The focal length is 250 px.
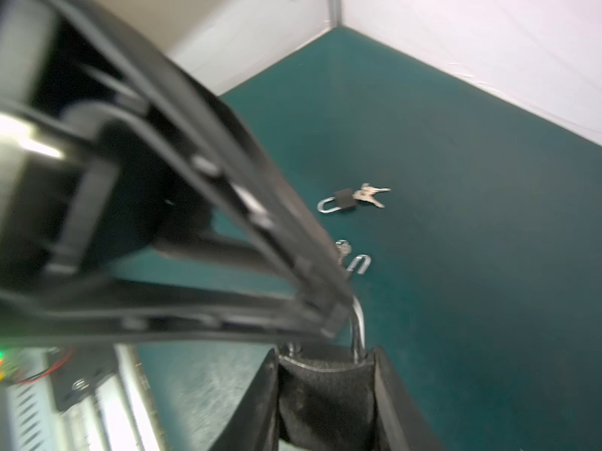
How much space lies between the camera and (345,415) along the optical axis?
0.078 m

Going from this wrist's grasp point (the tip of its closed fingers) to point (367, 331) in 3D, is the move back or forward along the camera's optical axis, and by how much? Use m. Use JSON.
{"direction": "forward", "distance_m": 0.213}

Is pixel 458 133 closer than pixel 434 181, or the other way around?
pixel 434 181

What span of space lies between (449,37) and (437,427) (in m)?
0.618

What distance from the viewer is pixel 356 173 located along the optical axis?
0.424 metres

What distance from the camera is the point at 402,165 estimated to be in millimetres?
415

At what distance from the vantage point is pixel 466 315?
0.295 meters

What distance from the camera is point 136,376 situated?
1.109ft

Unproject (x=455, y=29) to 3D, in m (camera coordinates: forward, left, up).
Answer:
(0.460, -0.304, 0.362)

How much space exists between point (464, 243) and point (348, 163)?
0.217 m

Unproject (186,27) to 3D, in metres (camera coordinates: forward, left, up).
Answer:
(0.516, 0.223, 0.367)

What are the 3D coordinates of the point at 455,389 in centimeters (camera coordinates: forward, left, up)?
(26.5, -16.8, -16.6)

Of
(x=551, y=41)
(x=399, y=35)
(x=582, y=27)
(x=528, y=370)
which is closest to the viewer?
(x=528, y=370)

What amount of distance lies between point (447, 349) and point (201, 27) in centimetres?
68.0

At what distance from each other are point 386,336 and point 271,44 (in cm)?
66.1

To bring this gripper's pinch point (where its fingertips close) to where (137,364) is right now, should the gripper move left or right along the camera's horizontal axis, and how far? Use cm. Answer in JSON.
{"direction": "left", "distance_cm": 21.0}

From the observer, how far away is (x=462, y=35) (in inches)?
17.91

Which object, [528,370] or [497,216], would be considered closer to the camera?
[528,370]

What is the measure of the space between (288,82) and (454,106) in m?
0.358

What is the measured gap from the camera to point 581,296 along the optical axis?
278 millimetres

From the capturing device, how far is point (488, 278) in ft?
1.012

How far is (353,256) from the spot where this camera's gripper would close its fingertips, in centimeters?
26.9

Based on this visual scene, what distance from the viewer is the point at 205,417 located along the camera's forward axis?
302mm

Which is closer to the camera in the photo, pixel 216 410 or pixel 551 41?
pixel 216 410

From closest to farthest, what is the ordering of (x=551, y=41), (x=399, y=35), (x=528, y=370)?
(x=528, y=370) → (x=551, y=41) → (x=399, y=35)

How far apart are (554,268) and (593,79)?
0.294 meters

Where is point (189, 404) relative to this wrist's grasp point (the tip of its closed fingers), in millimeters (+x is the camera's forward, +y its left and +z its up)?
(216, 134, -144)
